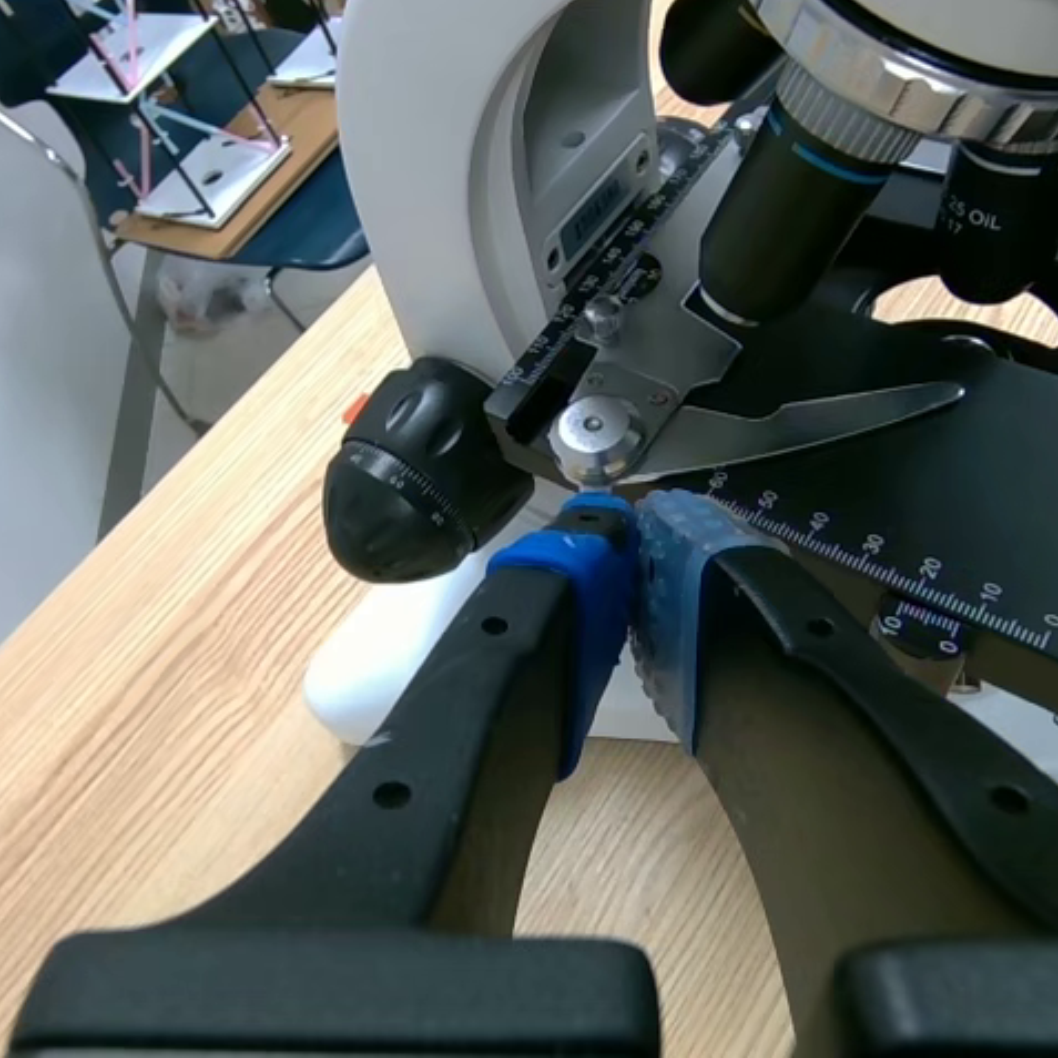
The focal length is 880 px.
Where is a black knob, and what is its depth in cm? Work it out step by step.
Pixel: (420, 486)
Endpoints: (358, 419), (482, 543)
Size in the image = √((482 - 358)² + (543 - 419)²) = 175 px
True size ≈ 4.7 cm
Distance = focal length · true size / size in the image = 880 · 4.7 / 175 = 23.6 cm
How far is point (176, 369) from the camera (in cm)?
158.8
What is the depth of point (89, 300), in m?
1.365
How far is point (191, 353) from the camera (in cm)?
160.1
